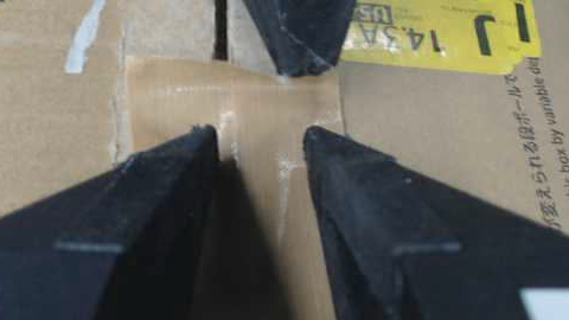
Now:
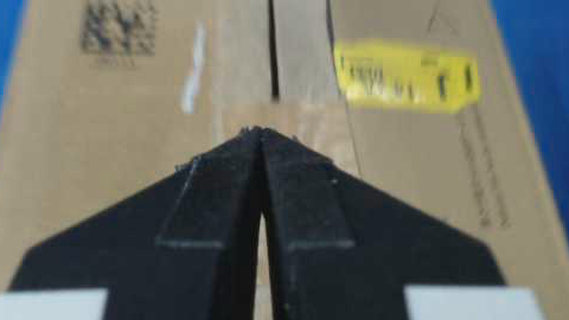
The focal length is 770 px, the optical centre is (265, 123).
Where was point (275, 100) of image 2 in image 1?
[220, 55]
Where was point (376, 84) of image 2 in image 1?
[381, 28]
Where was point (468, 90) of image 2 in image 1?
[523, 40]
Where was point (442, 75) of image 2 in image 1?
[483, 16]
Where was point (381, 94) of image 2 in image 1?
[389, 42]
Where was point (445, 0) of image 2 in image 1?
out of view
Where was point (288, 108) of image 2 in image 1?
[241, 67]
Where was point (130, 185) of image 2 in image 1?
out of view
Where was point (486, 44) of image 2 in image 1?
out of view
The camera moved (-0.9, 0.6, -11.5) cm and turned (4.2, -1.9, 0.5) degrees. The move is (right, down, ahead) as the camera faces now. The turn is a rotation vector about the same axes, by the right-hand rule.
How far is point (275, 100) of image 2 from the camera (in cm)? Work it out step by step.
Match in image 1: (220, 55)
Lens distortion: small
Corrected for the turn = (220, 55) rotated by (-4.2, 1.9, -0.5) degrees = (245, 112)
Disparity in x = 245 - 275 = -30 px
Pixels from centre = 245 - 265 = -20 px
Depth = (focal length * move right - pixels from centre * move ahead) / disparity = (770 * (-0.9) - (-20) * (-11.5)) / (-30) = (-693 - 230) / (-30) = -923 / (-30) = 30.8 cm
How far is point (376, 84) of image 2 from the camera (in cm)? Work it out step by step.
Match in image 1: (381, 28)
Lens distortion: small
Corrected for the turn = (381, 28) rotated by (-4.2, 1.9, -0.5) degrees = (406, 83)
Disparity in x = 406 - 376 = 30 px
Pixels from centre = 406 - 265 = 141 px
Depth = (focal length * move right - pixels from centre * move ahead) / disparity = (770 * (-0.9) - 141 * (-11.5)) / 30 = (-693 - (-1621.5)) / 30 = 928.5 / 30 = 30.9 cm
